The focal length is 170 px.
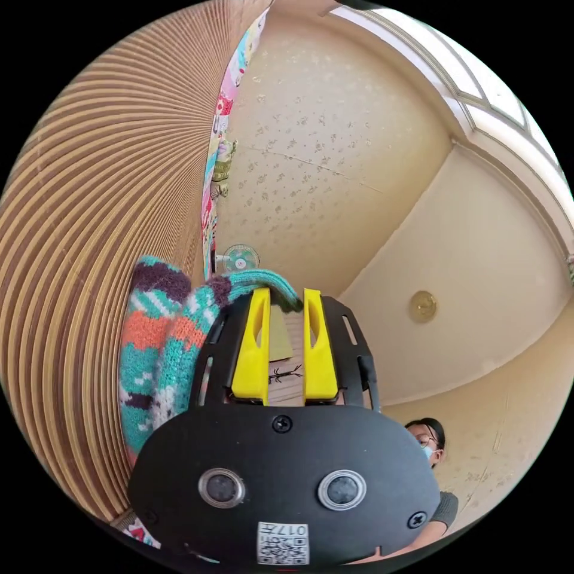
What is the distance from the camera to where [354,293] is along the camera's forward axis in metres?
3.79

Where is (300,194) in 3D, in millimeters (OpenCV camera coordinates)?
(147, -1245, 1923)

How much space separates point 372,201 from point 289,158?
145.6 centimetres

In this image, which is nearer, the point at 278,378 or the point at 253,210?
the point at 253,210

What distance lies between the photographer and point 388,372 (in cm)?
288.2

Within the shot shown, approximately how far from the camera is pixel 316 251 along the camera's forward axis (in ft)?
9.18

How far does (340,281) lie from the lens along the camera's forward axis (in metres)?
3.68

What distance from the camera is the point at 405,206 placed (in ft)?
7.77

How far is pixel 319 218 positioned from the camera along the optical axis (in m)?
2.28

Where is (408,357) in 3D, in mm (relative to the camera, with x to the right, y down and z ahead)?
(2232, 1198, 2549)

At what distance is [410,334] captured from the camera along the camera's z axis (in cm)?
256.9

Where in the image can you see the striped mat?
[89,239]

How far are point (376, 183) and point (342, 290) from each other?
2554 mm

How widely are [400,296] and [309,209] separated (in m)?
2.28

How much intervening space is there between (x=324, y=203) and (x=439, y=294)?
235.8 centimetres

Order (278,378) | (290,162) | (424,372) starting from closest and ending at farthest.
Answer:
(290,162) < (424,372) < (278,378)

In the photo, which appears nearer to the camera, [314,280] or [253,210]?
[253,210]

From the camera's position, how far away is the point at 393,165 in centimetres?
174.2
